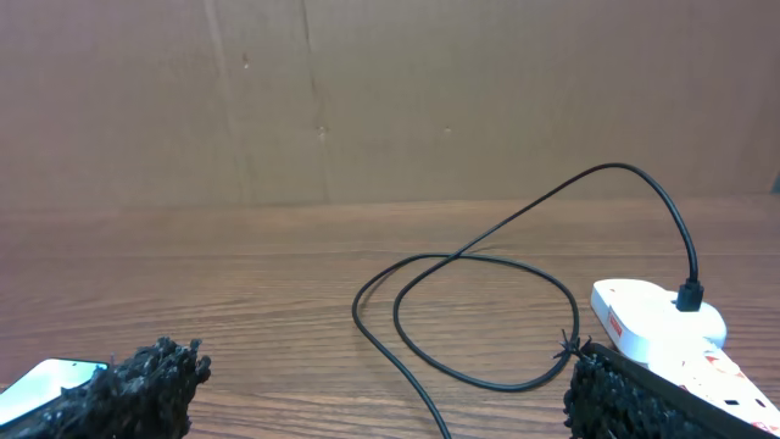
side shift to align with the charger at (659, 315) (cm):
right by 19.6
fingers to the charger at (659, 315) forward along the tool axis (cm):
15.7
